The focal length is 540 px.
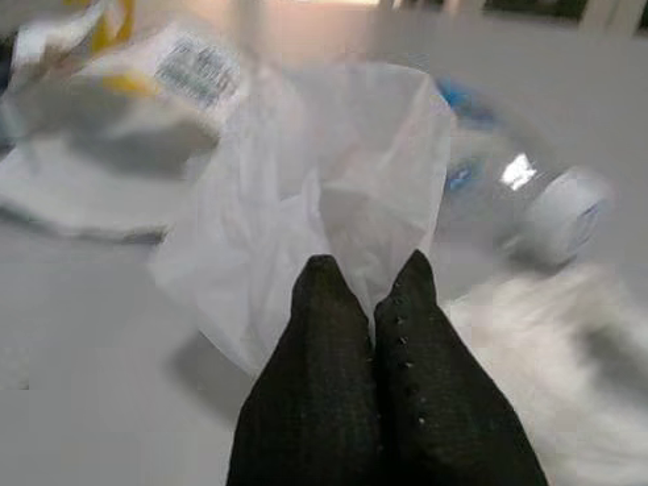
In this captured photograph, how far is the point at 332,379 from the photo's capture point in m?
0.061

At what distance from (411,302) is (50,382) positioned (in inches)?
4.61

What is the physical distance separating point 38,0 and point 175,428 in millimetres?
201

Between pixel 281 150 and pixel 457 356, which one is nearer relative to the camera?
pixel 457 356

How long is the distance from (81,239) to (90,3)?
0.414ft

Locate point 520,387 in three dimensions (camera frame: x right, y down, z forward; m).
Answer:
(0.054, 0.040, 0.147)

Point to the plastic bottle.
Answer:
(523, 189)

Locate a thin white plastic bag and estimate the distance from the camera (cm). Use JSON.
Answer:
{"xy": [324, 189], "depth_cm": 11.5}

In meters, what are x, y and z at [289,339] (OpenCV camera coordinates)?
(-0.005, 0.013, 0.071)

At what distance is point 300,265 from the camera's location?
112mm

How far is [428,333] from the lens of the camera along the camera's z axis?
0.222 feet

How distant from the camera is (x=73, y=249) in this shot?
0.634 feet

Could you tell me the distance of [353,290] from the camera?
0.089m

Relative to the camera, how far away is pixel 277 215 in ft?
0.408

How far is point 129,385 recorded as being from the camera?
0.470ft

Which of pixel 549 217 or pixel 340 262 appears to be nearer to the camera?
pixel 340 262

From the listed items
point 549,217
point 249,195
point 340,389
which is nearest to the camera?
point 340,389

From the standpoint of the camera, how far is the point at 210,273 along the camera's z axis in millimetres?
130

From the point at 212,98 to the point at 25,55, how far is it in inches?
3.06
